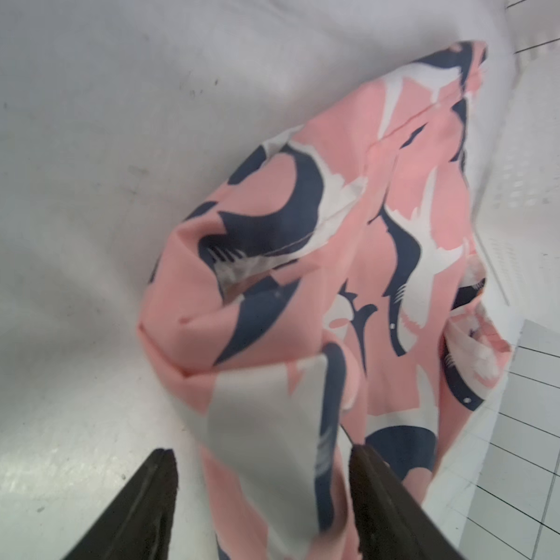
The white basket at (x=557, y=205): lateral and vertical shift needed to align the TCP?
right by 26.2 cm, up by 2.2 cm

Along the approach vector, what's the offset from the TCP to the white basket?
approximately 19.8 cm

